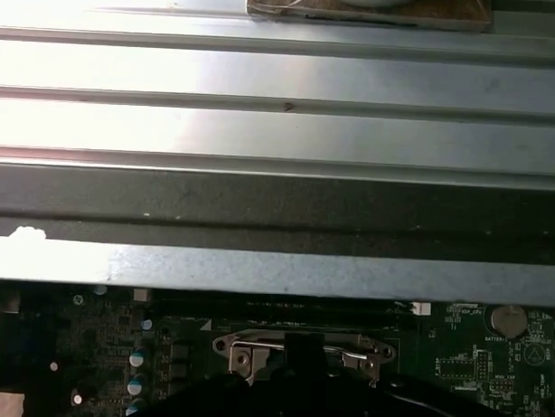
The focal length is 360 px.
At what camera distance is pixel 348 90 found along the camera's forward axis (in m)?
0.235

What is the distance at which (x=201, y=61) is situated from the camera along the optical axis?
23.7 centimetres

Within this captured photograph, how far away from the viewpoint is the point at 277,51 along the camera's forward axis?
0.243 meters

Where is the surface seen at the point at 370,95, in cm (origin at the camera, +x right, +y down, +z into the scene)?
(6.1, -7.4, 23.4)

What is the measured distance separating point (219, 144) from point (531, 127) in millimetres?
205

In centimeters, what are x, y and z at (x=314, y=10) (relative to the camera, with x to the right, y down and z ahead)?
(2.4, -12.8, 23.2)

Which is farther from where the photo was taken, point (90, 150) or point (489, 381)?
point (90, 150)

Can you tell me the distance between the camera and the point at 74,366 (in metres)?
0.200

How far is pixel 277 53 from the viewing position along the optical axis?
0.796 feet

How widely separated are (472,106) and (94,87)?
0.247 m

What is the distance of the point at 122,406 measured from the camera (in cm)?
19.6

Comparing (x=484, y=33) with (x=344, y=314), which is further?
(x=484, y=33)

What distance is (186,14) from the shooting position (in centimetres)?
24.0

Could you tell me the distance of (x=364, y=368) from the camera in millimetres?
192

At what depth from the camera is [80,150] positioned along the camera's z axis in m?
0.230

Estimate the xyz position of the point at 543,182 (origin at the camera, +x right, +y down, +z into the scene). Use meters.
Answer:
(0.171, -0.017, 0.227)

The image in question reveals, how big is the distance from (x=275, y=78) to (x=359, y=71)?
0.056m

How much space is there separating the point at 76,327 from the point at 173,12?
0.680 feet

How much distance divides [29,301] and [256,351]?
123mm

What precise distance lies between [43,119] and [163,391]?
0.184 meters
